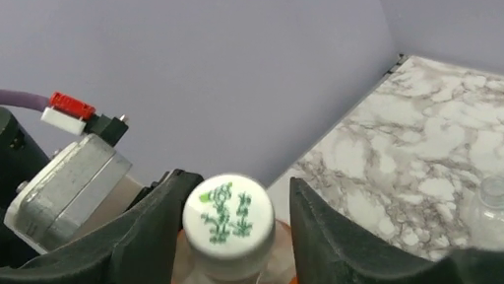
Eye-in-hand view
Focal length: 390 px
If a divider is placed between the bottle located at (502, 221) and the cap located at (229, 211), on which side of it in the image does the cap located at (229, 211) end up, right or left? left
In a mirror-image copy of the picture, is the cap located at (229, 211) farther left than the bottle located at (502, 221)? no
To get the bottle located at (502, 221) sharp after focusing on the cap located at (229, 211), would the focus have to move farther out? yes
